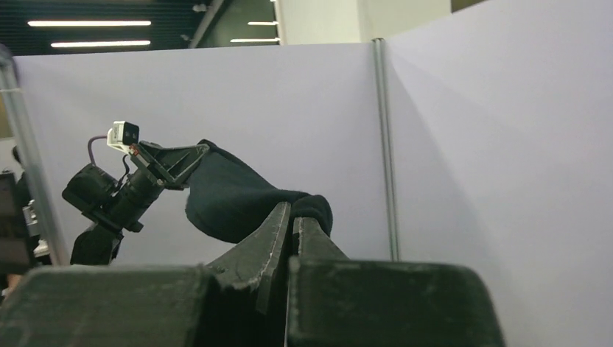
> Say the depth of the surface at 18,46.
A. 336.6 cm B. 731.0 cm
A. 336.6 cm
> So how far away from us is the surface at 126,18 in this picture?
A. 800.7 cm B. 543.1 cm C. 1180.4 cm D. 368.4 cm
D. 368.4 cm
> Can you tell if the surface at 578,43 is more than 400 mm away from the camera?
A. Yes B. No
A. Yes
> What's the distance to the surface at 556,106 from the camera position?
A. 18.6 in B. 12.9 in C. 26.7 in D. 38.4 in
C. 26.7 in
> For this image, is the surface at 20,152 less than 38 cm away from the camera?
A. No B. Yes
A. No
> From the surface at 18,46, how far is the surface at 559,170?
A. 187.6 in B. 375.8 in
A. 187.6 in
